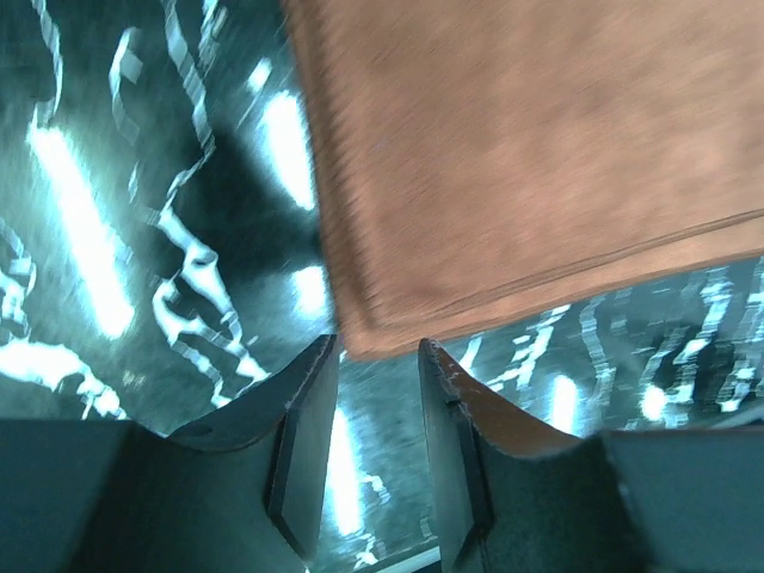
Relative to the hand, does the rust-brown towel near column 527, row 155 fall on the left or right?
Right
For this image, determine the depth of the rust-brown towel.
About 19.4 centimeters
